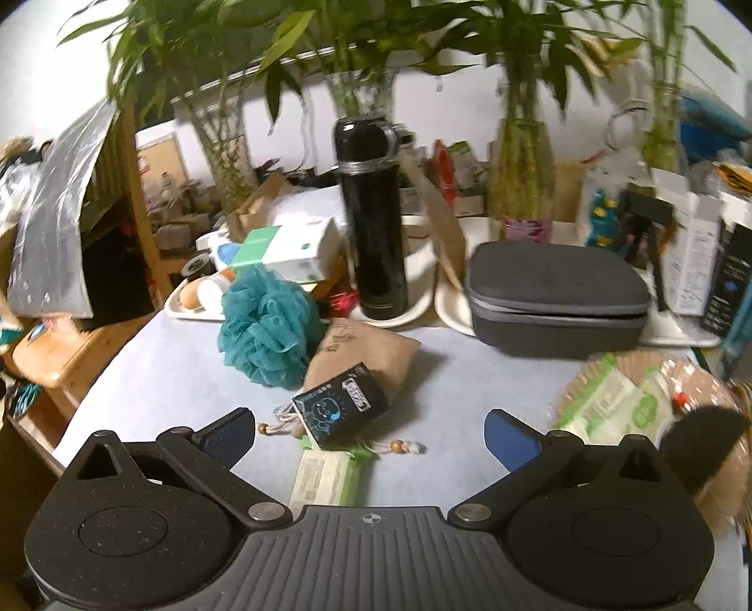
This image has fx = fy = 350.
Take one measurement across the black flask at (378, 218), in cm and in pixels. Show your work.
Actual size ≈ 5.5 cm
Opposite edges: (348, 220), (400, 217)
Size in pixels = √((400 − 348)² + (220 − 217)²) = 52 px
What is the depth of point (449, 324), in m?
0.396
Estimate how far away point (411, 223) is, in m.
0.619
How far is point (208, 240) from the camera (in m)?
0.627
